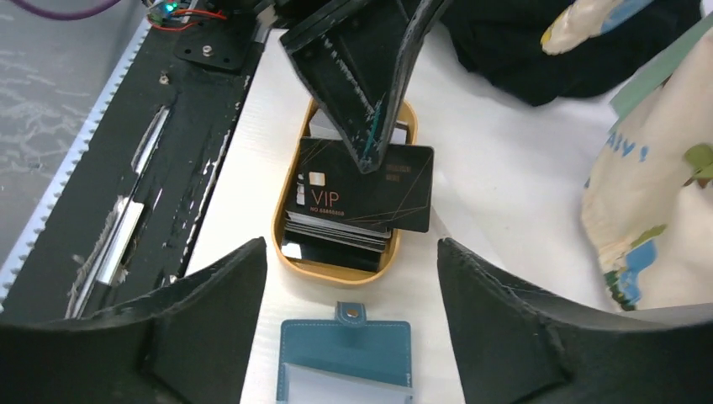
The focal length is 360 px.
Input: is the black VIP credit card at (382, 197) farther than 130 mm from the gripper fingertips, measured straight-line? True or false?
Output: False.
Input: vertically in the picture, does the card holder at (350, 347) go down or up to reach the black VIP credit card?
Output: Up.
